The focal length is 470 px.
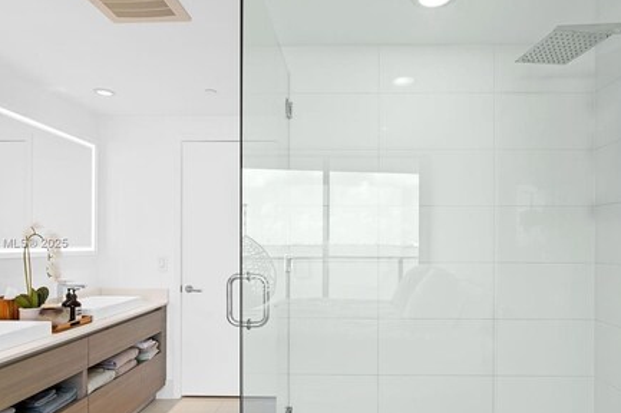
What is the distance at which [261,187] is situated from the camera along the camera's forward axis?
168cm

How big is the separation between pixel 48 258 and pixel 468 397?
284 cm

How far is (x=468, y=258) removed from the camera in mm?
1671

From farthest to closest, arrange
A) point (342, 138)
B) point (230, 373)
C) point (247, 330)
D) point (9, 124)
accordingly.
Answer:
point (230, 373)
point (9, 124)
point (342, 138)
point (247, 330)

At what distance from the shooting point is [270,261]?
1.75m

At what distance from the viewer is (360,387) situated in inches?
69.8

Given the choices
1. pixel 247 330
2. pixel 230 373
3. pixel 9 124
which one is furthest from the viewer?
pixel 230 373

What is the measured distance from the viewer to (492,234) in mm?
1644

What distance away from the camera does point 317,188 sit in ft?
6.06

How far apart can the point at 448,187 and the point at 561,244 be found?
446 mm

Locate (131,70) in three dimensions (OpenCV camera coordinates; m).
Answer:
(-1.05, -0.79, 2.94)

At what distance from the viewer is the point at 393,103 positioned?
176 cm

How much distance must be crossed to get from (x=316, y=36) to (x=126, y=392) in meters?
2.60

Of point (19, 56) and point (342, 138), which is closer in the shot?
point (342, 138)

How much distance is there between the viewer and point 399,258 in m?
1.75

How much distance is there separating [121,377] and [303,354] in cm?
178

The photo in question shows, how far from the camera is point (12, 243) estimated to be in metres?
2.94

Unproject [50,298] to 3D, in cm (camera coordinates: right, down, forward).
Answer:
(-173, 63, 322)

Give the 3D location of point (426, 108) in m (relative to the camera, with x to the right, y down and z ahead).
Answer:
(0.42, -0.35, 1.71)

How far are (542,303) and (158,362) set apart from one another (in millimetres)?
2946

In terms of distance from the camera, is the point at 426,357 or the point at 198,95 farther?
the point at 198,95

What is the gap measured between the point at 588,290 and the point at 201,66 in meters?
2.32

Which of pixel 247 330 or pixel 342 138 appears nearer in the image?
pixel 247 330
